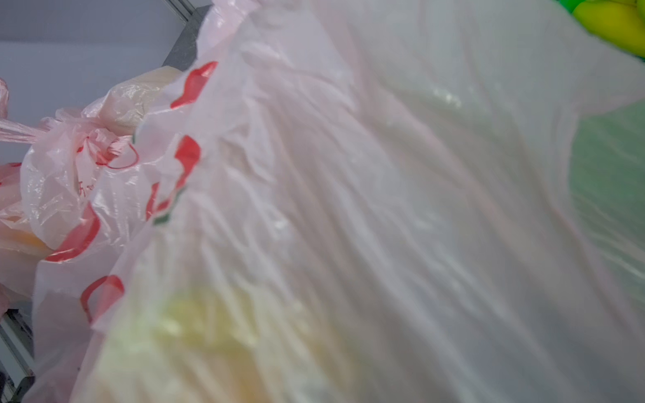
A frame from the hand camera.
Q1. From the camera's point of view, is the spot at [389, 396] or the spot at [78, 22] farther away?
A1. spot at [78, 22]

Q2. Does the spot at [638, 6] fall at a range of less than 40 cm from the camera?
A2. yes

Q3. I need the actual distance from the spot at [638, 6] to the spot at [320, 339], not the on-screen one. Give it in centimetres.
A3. 33.5

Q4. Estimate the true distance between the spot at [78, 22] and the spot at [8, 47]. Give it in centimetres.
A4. 12.5

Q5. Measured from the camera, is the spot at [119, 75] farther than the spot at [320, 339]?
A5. yes

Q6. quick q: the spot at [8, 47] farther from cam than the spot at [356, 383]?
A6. yes

